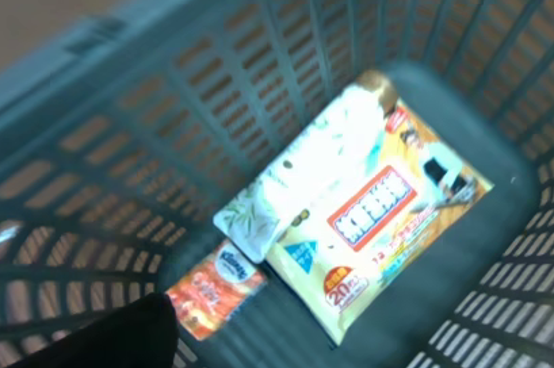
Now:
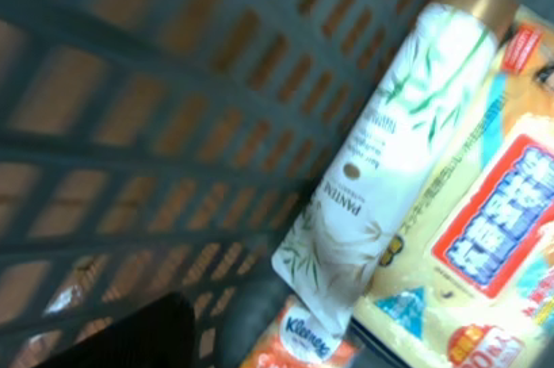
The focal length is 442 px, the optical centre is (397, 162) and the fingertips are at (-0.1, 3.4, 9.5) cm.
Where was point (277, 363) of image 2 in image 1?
[207, 280]
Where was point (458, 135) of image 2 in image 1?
[354, 157]
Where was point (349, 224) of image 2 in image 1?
[280, 195]
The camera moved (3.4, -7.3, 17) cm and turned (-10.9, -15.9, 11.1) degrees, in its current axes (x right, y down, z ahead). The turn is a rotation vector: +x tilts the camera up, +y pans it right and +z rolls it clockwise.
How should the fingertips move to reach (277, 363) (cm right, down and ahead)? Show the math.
In image 1: (207, 280)
Lens distortion: small
Corrected for the turn = (207, 280) rotated by (10.9, 15.9, -11.1) degrees = (359, 208)
Shift in y = 208 - 363 = -155 px
Pixels from centre = 208 - 162 = 46 px
Depth = (focal length * move down - pixels from centre * move ahead) / shift = (442 * (-7.3) - 46 * 17) / (-155) = (-3226.6 - 782) / (-155) = -4008.6 / (-155) = 25.9 cm
Right of the camera = (x - centre x) * depth / focal length = (277 - 397) * 25.9 / 442 = -7.0 cm
Down from the camera = (y - centre y) * depth / focal length = (363 - 162) * 25.9 / 442 = 11.8 cm
From the fingertips = (right, down, depth) - fingertips = (-7.0, 11.8, 25.9) - (-0.1, 3.4, 9.5) = (-6.9, 8.4, 16.4) cm
Between the fingers? no
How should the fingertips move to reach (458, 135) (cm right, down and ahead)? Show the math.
In image 1: (354, 157)
Lens distortion: small
Corrected for the turn = (354, 157) rotated by (10.9, 15.9, -11.1) degrees = (469, 68)
Shift in y = 68 - 135 = -67 px
Pixels from centre = 68 - 162 = -94 px
Depth = (focal length * move down - pixels from centre * move ahead) / shift = (442 * (-7.3) - (-94) * 17) / (-67) = (-3226.6 - (-1598)) / (-67) = -1628.6 / (-67) = 24.3 cm
Right of the camera = (x - centre x) * depth / focal length = (458 - 397) * 24.3 / 442 = 3.4 cm
Down from the camera = (y - centre y) * depth / focal length = (135 - 162) * 24.3 / 442 = -1.5 cm
From the fingertips = (right, down, depth) - fingertips = (3.4, -1.5, 24.3) - (-0.1, 3.4, 9.5) = (3.5, -4.9, 14.8) cm
Between the fingers? no
